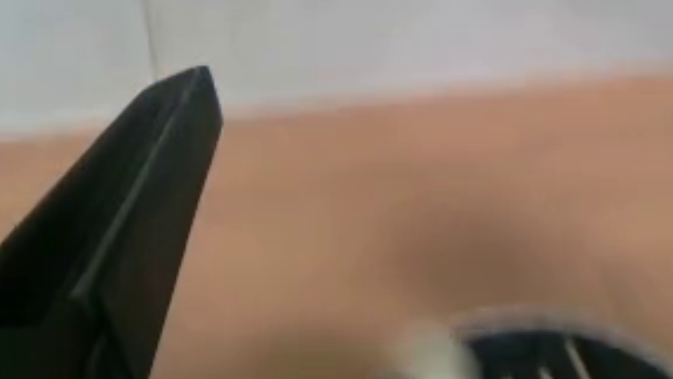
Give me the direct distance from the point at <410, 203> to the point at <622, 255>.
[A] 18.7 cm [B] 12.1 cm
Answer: A
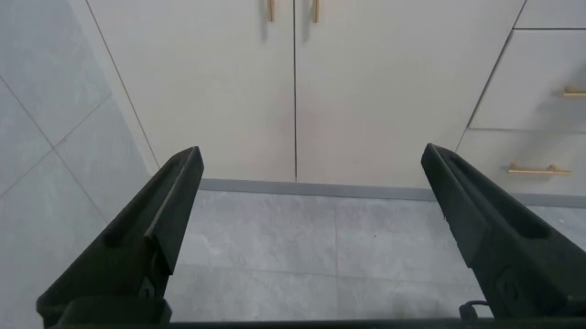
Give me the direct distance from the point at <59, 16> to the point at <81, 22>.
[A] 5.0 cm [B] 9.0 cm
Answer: A
